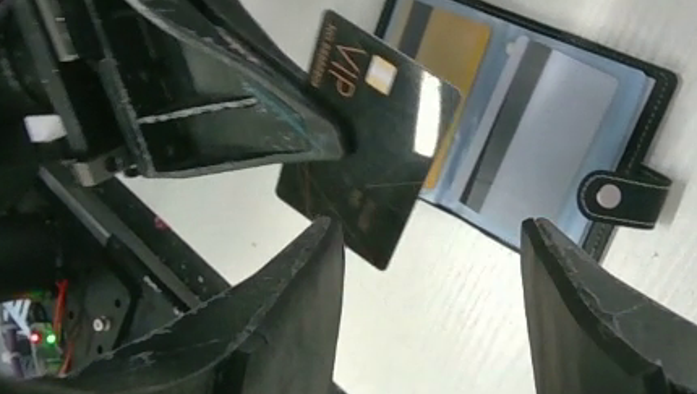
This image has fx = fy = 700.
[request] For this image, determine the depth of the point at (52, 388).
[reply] 0.045 meters
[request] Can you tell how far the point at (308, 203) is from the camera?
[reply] 0.268 meters
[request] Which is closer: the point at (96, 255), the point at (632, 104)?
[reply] The point at (632, 104)
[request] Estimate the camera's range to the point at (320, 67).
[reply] 0.234 meters
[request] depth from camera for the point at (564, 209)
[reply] 0.305 meters
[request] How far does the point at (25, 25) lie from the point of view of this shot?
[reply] 0.256 meters
